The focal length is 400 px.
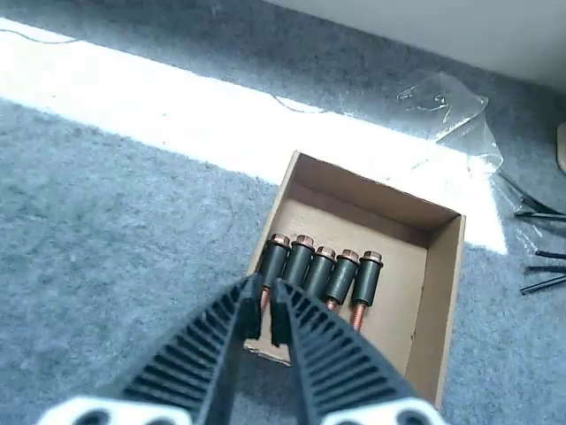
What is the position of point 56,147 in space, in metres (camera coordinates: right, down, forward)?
(-0.201, -0.055, 0.339)

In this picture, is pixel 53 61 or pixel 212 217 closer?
pixel 212 217

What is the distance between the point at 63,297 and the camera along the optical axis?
0.971 feet

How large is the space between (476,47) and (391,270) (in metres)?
0.280

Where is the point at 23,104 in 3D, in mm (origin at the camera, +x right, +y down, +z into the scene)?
(-235, -95, 348)

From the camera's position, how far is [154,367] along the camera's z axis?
0.279 ft

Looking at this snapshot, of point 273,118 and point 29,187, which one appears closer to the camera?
point 29,187

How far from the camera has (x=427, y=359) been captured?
298mm

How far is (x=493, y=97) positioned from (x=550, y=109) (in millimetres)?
74

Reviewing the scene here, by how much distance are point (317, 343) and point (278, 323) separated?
0.072 feet

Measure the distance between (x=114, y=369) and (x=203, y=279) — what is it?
88mm

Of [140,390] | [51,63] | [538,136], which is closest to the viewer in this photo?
[140,390]

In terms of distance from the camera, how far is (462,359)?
0.335 metres

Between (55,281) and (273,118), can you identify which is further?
(273,118)

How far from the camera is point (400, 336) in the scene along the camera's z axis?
33.1 cm

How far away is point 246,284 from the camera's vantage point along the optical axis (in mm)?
122

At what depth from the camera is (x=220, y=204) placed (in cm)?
34.7

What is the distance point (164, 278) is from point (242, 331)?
0.719 feet

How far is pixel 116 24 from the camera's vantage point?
398 millimetres

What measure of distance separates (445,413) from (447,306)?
0.295ft

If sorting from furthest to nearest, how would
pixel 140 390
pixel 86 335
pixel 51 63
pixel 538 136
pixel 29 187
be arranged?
1. pixel 538 136
2. pixel 51 63
3. pixel 29 187
4. pixel 86 335
5. pixel 140 390

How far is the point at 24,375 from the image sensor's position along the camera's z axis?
0.273m

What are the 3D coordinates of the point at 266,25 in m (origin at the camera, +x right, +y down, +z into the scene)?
(-0.029, -0.204, 0.435)
